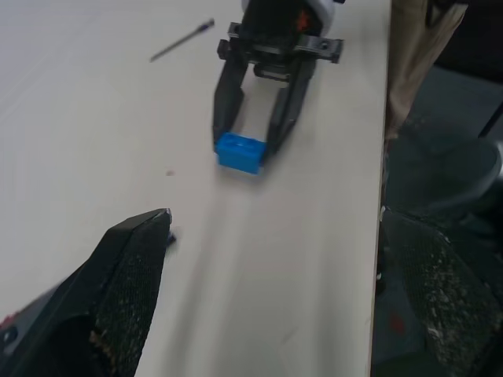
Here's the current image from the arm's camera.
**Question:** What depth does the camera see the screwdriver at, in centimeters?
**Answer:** In this image, the depth of the screwdriver is roughly 39.5 cm.

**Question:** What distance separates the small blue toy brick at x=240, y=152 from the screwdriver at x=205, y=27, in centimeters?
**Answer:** The actual distance between the small blue toy brick at x=240, y=152 and the screwdriver at x=205, y=27 is close to 25.1 cm.

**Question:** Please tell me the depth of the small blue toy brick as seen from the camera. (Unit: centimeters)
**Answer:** The camera sees the small blue toy brick at a depth of 22.7 cm.

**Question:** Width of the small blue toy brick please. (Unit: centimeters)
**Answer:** For the small blue toy brick, the width is 2.5 cm.

